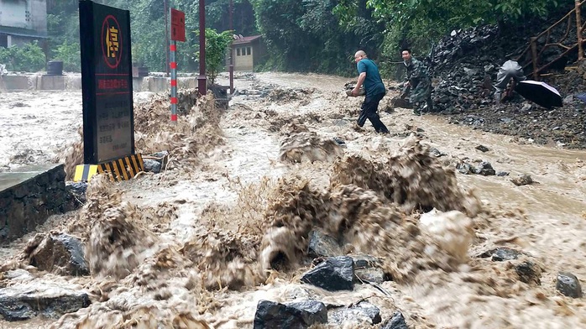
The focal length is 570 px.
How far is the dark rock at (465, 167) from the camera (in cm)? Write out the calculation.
Edges: (456, 168), (472, 168)
True span ≈ 22.2 cm
Span in pixels = 472 - 456 = 16 px
Distance from the camera = focal length * true span / span in pixels = 570 * 22.2 / 16 = 790.9 cm
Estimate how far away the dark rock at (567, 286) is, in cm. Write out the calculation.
Edges: (555, 285), (580, 285)
True span ≈ 15.7 cm
Span in pixels = 580 - 555 = 25 px
Distance from the camera = focal length * true span / span in pixels = 570 * 15.7 / 25 = 358.0 cm
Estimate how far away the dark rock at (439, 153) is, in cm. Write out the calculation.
Edges: (430, 147), (445, 156)
True span ≈ 26.3 cm
Span in pixels = sqrt((445 - 430)^2 + (156 - 147)^2) = 17 px
Distance from the camera = focal length * true span / span in pixels = 570 * 26.3 / 17 = 881.8 cm
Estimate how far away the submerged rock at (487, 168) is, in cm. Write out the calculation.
Edges: (476, 170), (495, 170)
True span ≈ 25.2 cm
Span in pixels = 495 - 476 = 19 px
Distance from the camera = focal length * true span / span in pixels = 570 * 25.2 / 19 = 756.0 cm
